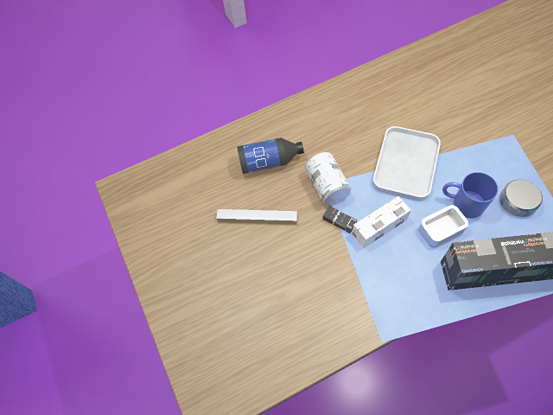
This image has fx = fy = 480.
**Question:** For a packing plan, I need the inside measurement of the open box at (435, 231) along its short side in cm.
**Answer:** about 4.7 cm

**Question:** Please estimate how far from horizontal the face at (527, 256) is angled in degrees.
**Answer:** about 0 degrees

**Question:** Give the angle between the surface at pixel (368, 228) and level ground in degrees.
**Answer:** about 0 degrees

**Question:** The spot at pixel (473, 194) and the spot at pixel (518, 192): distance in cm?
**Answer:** about 9.7 cm

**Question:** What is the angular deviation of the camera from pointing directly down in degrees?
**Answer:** about 28 degrees

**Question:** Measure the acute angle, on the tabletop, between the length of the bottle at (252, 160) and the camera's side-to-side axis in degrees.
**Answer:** about 11 degrees

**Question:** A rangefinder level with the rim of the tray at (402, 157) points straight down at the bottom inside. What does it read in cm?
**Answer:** about 1.7 cm

